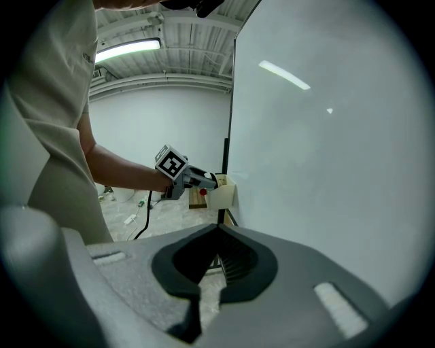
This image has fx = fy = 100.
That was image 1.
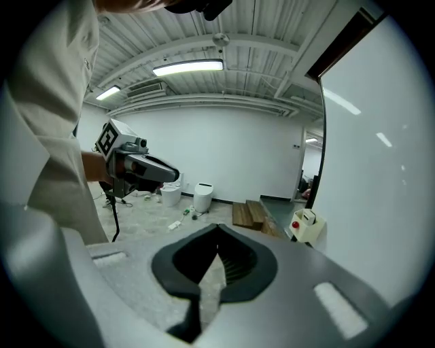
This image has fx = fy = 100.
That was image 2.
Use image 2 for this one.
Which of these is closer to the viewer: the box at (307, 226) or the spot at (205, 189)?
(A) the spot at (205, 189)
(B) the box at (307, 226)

(B)

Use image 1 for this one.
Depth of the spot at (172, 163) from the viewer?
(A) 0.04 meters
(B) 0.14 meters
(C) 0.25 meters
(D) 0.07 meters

(C)

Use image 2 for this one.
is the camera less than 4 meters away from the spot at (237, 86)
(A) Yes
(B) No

(A)

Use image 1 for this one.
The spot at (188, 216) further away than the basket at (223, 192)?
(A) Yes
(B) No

(A)

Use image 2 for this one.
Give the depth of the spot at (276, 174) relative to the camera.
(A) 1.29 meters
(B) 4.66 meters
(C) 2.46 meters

(C)

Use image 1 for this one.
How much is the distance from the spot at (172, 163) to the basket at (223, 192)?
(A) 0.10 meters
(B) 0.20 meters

(B)

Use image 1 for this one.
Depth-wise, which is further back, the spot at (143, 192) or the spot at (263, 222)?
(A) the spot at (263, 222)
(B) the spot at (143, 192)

(B)

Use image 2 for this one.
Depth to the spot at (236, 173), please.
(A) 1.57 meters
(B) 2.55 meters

(B)

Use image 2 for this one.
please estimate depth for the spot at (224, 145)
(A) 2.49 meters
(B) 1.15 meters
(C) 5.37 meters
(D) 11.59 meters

(A)

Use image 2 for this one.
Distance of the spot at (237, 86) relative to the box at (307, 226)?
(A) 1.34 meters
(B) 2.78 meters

(B)

